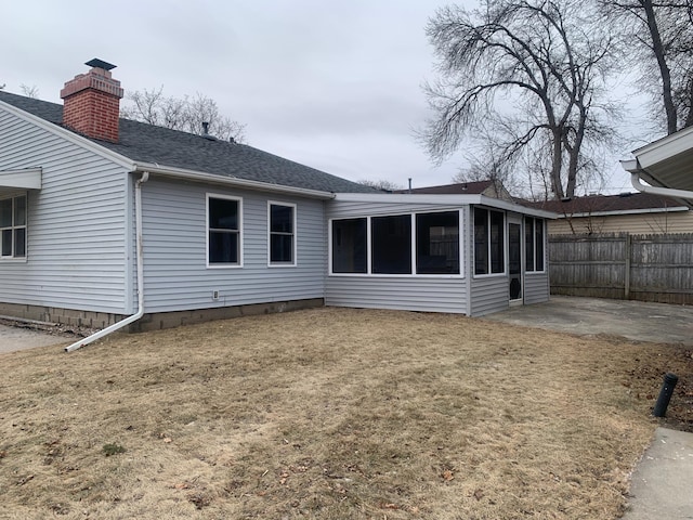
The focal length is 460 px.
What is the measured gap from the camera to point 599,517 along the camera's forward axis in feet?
7.56

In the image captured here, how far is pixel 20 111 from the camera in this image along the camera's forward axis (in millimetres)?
8992

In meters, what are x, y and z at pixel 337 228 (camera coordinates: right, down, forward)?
(-0.22, -0.75, 10.83)

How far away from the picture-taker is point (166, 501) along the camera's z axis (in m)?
2.44

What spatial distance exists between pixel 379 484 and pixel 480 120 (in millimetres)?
20740

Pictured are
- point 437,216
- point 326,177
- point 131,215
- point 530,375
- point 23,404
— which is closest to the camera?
point 23,404

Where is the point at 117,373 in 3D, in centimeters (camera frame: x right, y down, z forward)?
(-248, 122, 497)

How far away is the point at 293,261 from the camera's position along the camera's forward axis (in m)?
10.1

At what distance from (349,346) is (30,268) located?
6954mm

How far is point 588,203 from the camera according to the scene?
18500mm

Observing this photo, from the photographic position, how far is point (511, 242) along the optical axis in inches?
427

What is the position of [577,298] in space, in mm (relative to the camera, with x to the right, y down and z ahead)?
(6740, 1121, 13414)

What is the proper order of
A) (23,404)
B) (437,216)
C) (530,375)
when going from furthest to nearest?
(437,216), (530,375), (23,404)

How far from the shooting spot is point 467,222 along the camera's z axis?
29.3 feet

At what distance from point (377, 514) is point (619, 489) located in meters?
1.40

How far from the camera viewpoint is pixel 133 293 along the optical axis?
24.0 ft

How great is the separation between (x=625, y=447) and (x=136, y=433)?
11.2ft

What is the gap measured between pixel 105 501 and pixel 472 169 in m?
26.0

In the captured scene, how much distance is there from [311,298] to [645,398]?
728cm

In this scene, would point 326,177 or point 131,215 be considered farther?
point 326,177

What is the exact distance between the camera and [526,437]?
3318mm

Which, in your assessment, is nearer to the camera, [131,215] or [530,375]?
[530,375]
